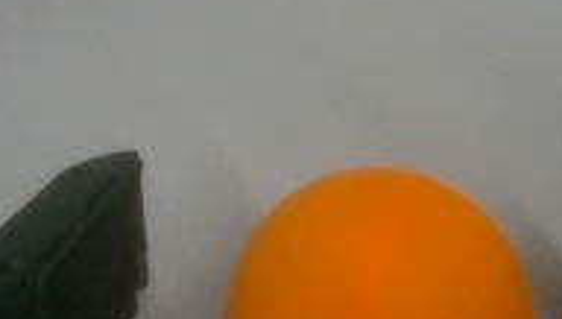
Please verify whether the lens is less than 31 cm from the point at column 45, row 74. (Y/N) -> Y
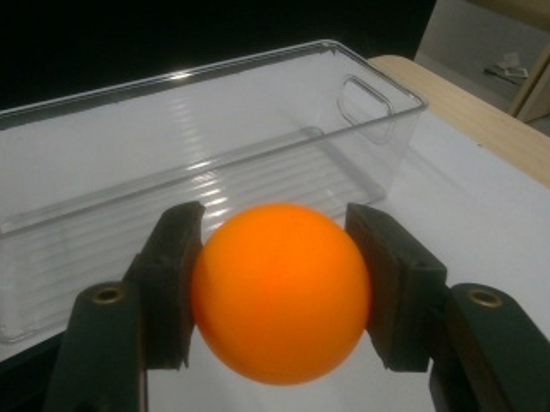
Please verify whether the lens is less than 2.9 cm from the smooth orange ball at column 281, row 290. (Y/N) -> N
